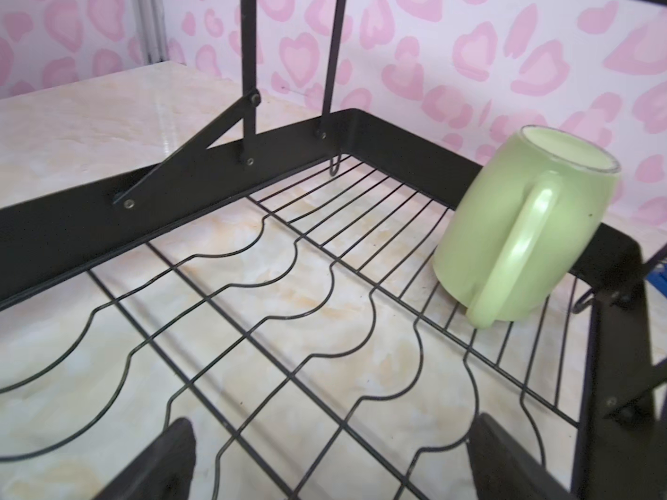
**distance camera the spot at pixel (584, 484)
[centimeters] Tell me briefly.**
The camera is separated from the spot at pixel (584, 484) by 15.2 cm.

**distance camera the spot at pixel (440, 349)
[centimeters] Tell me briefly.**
The camera is separated from the spot at pixel (440, 349) by 22.6 cm.

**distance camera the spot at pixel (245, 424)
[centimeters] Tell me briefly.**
The camera is separated from the spot at pixel (245, 424) by 16.6 cm.

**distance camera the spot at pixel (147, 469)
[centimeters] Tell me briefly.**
The camera is separated from the spot at pixel (147, 469) by 7.1 cm.

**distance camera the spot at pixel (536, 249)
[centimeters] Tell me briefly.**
The camera is separated from the spot at pixel (536, 249) by 18.6 cm.

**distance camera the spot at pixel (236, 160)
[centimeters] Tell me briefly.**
The camera is separated from the spot at pixel (236, 160) by 25.0 cm.

